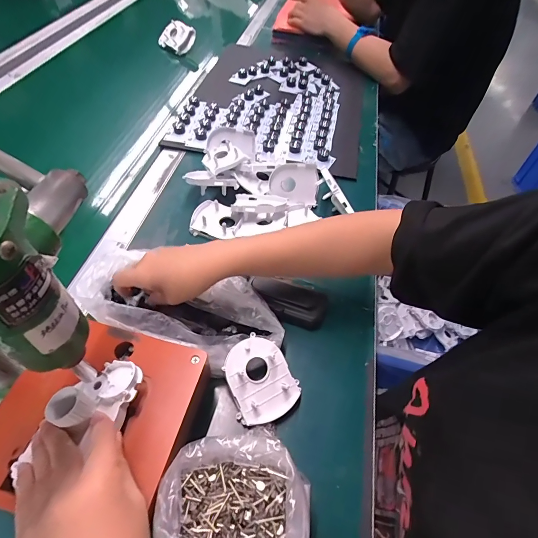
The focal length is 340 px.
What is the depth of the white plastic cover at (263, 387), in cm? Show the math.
Edge pixels: (236, 344), (279, 418)
Real size ≈ 9.0 cm
Size in pixels = √((279 - 236)² + (418 - 344)²) = 86 px
Depth = focal length · real size / size in pixels = 340 · 9.0 / 86 = 35.6 cm
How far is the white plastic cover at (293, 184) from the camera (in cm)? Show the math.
Edge pixels: (268, 184), (318, 184)
Real size ≈ 8.0 cm
Size in pixels = 318 - 268 = 50 px
Depth = focal length · real size / size in pixels = 340 · 8.0 / 50 = 54.4 cm
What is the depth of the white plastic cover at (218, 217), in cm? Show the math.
Edge pixels: (190, 221), (241, 221)
Real size ≈ 7.8 cm
Size in pixels = 241 - 190 = 51 px
Depth = focal length · real size / size in pixels = 340 · 7.8 / 51 = 52.0 cm
